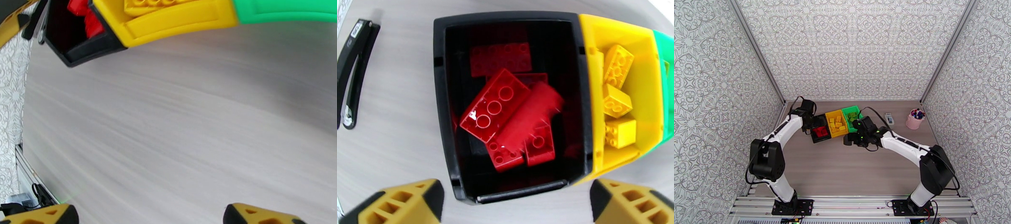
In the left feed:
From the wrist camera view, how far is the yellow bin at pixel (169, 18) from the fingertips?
Approximately 6 in.
